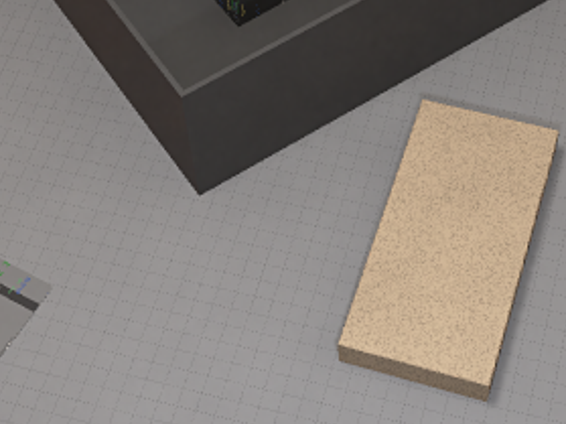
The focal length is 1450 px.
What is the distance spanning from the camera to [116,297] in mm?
1018

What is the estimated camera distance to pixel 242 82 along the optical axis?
98.6cm

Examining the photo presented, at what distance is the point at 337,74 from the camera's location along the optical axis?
3.431 feet

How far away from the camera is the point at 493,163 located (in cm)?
103.1

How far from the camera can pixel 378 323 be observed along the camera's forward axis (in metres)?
0.968

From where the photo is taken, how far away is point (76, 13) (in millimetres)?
1117

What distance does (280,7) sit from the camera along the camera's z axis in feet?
3.767
